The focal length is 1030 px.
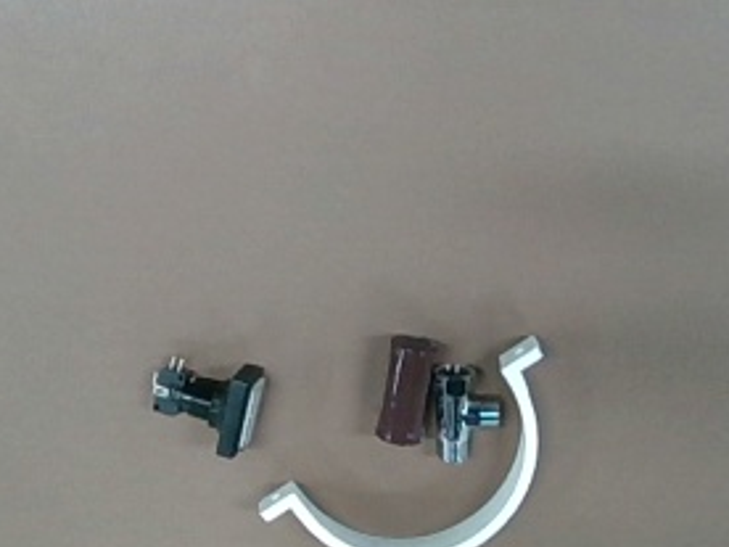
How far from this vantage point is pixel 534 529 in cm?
65.7

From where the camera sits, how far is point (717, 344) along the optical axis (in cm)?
63.0

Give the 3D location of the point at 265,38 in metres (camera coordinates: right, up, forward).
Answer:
(-0.057, 0.136, 0.586)

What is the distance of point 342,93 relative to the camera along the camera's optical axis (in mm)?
594

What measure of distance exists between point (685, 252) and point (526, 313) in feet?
0.33

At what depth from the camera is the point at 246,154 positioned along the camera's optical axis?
0.60 meters

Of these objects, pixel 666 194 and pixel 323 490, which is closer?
pixel 666 194

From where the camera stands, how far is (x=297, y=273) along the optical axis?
618 mm

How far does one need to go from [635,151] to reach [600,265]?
0.07m

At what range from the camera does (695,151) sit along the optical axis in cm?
60.3

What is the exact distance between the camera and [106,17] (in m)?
0.58

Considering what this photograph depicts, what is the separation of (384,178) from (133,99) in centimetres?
15.4

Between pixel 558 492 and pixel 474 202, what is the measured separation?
193mm

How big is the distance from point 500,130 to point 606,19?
87 mm

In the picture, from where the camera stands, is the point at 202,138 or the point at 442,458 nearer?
the point at 202,138

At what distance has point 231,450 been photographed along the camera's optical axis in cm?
61.3

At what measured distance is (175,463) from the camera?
0.65m

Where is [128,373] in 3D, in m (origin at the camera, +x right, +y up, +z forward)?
(-0.146, -0.062, 0.631)

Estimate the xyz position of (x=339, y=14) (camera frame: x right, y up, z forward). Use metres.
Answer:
(-0.015, 0.149, 0.583)

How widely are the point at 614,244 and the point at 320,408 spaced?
204 mm

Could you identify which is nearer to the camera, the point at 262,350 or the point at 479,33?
the point at 479,33
